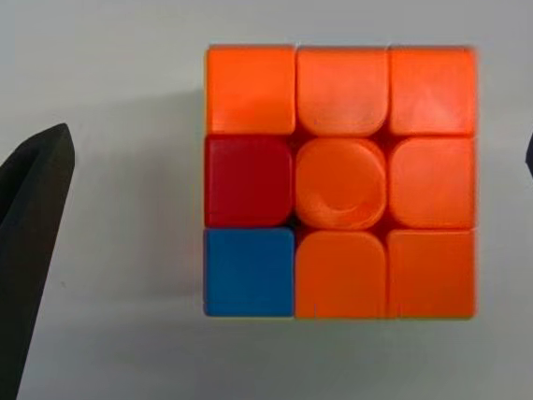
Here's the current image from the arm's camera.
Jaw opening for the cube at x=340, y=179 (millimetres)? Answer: 48 millimetres
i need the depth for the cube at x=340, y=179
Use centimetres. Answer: 10.7 centimetres
